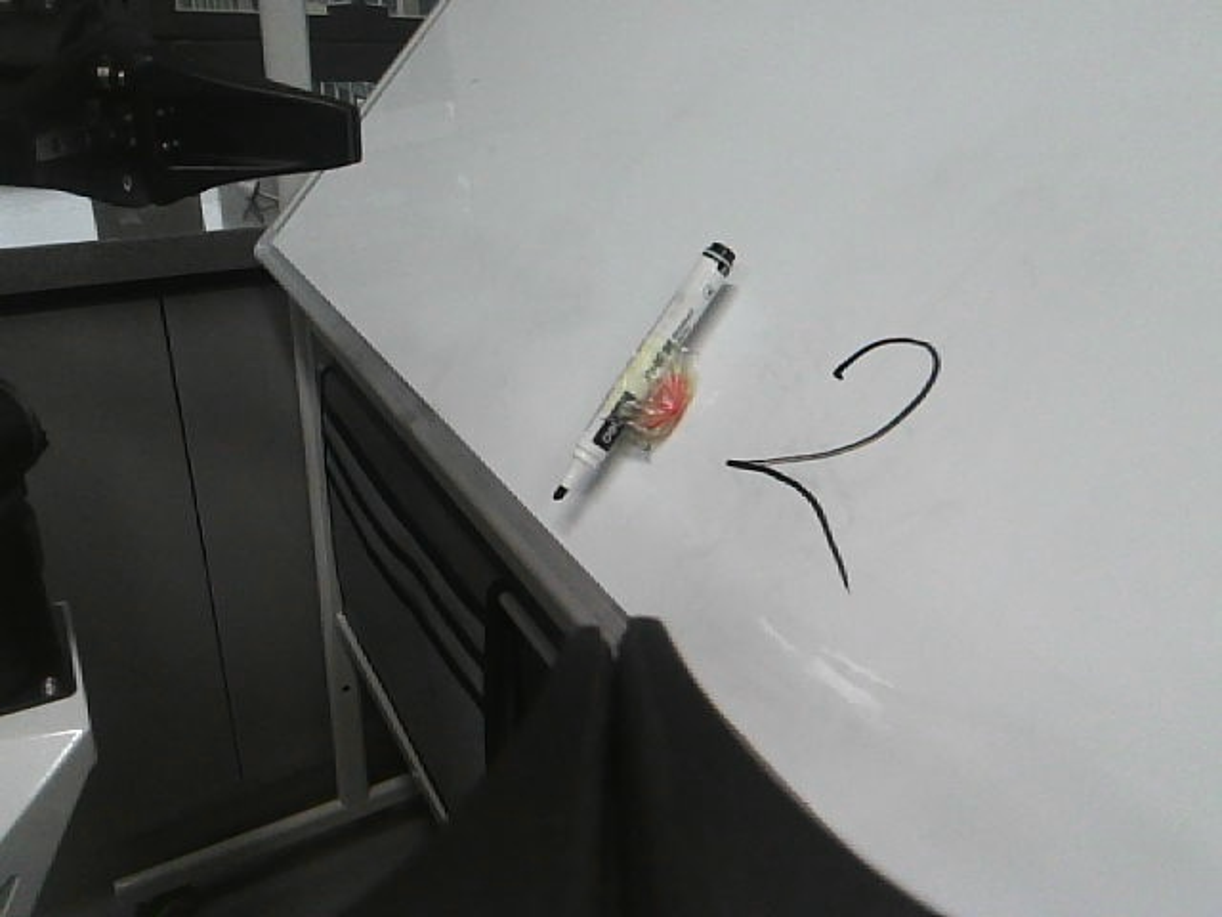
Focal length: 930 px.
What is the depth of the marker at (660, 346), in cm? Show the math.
Real size ≈ 13.9 cm
Endpoints: (556, 500), (726, 249)
Apparent size = √((726 - 556)² + (500 - 249)²) = 303 px
Distance = focal length · real size / apparent size = 930 · 13.9 / 303 = 42.7 cm
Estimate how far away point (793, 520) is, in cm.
35.7
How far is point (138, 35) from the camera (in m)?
0.317
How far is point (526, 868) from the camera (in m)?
0.066
